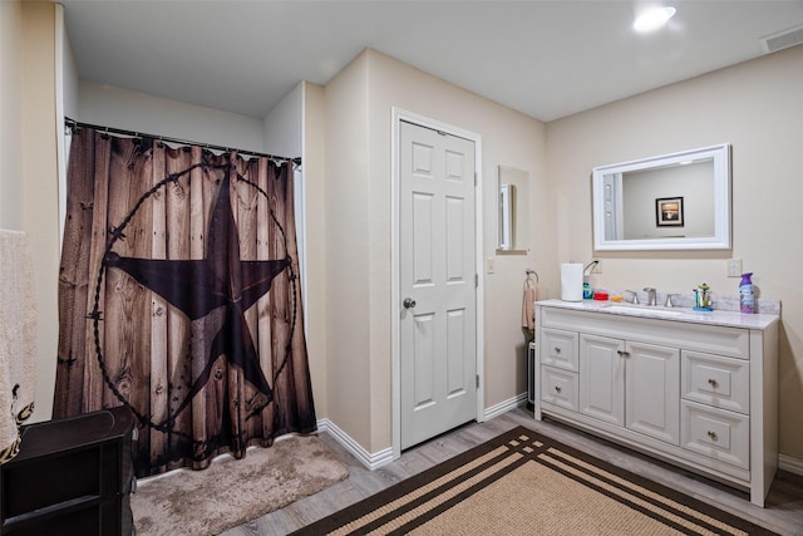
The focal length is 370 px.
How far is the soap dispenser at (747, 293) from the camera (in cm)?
221.1
